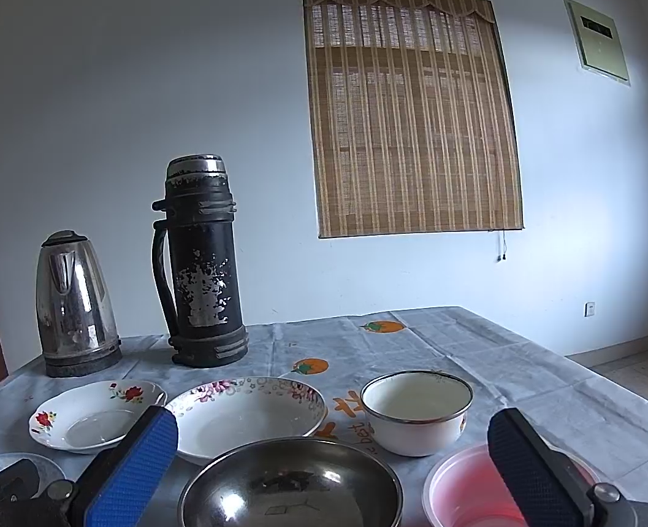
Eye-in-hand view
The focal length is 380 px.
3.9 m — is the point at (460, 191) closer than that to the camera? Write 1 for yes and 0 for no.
1
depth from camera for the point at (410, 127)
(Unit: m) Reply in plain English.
It's roughly 1.92 m from the lens.
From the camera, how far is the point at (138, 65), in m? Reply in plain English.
It's 1.72 m away.
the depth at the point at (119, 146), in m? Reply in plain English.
Close to 1.76 m.
